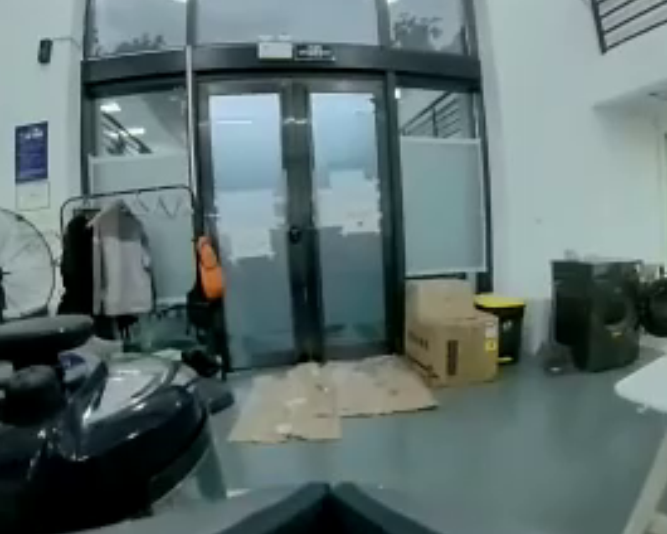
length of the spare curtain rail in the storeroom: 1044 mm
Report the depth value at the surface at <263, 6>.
The surface at <263, 6> sits about 3.0 metres away.
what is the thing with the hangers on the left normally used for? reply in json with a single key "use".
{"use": "hanging up clothes"}
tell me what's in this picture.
an indoor space with dark-framed glass double doors, flattened cardboard on the floor in front of them, cardboard boxes to the right and a rack of clothes to the left.
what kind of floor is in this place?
it's a smooth, plain grey floor.
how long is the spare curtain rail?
the spare curtain rail is 1044 mm long.
